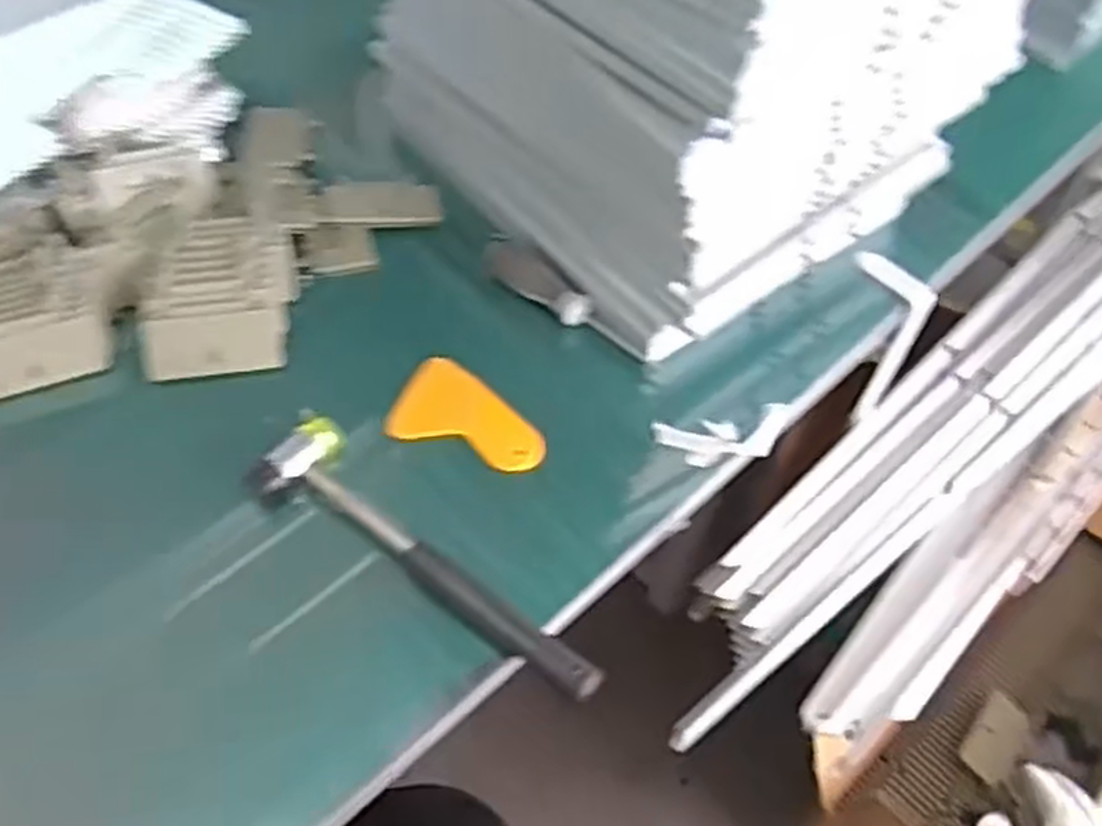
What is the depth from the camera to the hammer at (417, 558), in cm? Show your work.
Edge pixels: (294, 426), (587, 699)
Actual size across the view: about 23.4 cm
Size in pixels = sqrt((587 - 294)^2 + (699 - 426)^2) = 400 px
Focal length: about 970 px
Depth = focal length * actual size / size in pixels = 970 * 23.4 / 400 = 56.7 cm
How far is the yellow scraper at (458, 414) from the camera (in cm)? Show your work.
Edge pixels: (392, 405), (546, 453)
Actual size across the view: about 10.9 cm
Size in pixels = sqrt((546 - 392)^2 + (453 - 405)^2) = 161 px
Depth = focal length * actual size / size in pixels = 970 * 10.9 / 161 = 65.7 cm
